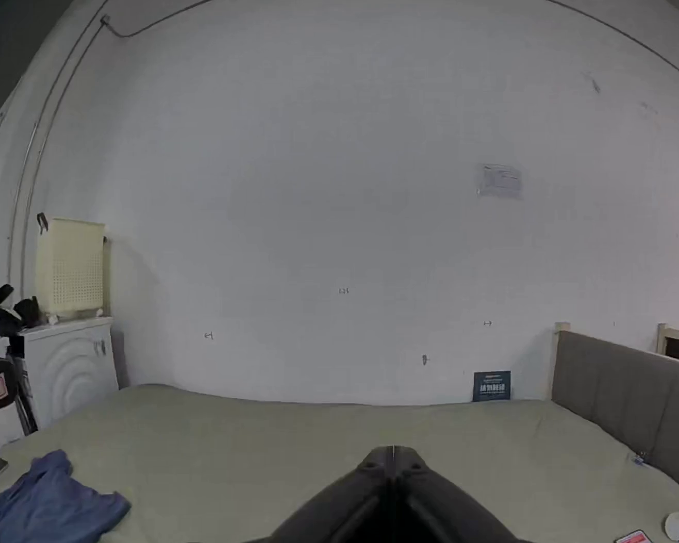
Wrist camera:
closer to camera: pixel x=336, y=427 or pixel x=649, y=376? -> Pixel x=649, y=376
Pixel x=333, y=247 or pixel x=326, y=440, farther from camera? -> Pixel x=333, y=247
Give the depth of pixel x=346, y=365 relative to the camera. -> 46.4 in
From the camera, how far is pixel x=526, y=220? -> 43.6 in
How far does pixel x=319, y=182 lie from the point of view of this shot? -> 49.4 in
What distance separates pixel x=333, y=247 from pixel x=336, y=427? -> 27.8 in
Determine the distance from pixel x=319, y=182 to pixel x=649, y=376. -> 54.2 in
